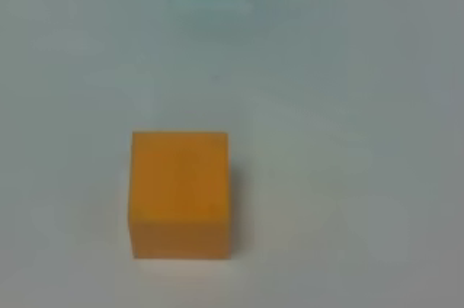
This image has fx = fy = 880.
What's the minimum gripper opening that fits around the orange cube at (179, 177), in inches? 1.4
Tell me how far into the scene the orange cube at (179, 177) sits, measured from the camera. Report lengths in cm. 32.2
